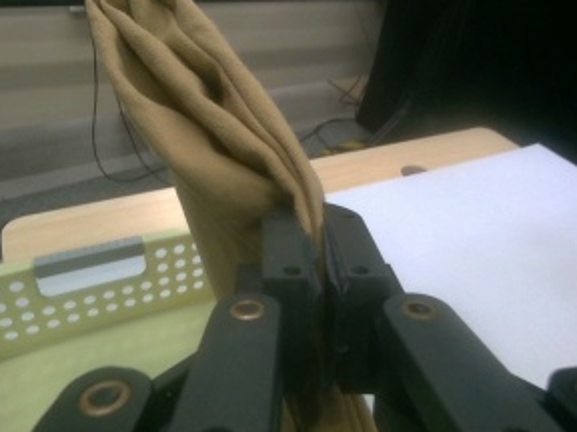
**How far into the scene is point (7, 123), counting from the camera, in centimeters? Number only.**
127.8

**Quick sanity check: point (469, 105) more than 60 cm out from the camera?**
Yes.

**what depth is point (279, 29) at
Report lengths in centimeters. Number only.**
161.4

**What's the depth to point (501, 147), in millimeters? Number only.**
764

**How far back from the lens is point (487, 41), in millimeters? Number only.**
1303

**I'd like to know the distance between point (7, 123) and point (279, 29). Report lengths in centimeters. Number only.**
98.2

